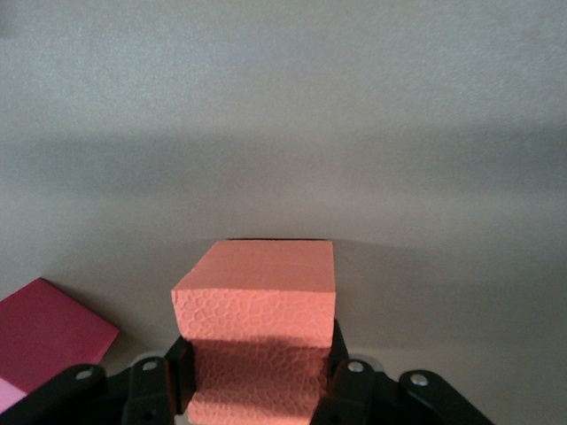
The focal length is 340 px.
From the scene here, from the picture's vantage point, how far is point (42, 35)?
0.543 ft

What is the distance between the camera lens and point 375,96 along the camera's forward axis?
156mm

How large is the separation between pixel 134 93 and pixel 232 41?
0.182 ft

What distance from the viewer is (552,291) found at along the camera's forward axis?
0.17 metres

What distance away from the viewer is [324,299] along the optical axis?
0.12 metres

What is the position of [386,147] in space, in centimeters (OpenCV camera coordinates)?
(4.8, -3.3, 16.3)

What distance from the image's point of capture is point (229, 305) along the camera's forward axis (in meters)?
0.12

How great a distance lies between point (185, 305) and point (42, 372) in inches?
4.14

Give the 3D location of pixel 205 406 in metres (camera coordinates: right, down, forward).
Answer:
(-0.032, 0.075, 0.135)

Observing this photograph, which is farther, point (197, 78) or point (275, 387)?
point (197, 78)

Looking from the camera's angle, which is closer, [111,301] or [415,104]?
[415,104]

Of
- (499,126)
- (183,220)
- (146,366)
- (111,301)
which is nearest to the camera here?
(146,366)

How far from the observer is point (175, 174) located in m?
0.18

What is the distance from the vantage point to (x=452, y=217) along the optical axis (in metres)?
0.17

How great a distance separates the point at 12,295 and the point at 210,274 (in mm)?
137

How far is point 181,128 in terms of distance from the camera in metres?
0.17

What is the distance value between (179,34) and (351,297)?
0.518 feet

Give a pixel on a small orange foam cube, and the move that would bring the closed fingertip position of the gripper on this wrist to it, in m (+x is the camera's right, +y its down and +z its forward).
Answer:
(257, 342), offset (0.000, -0.016, -0.038)
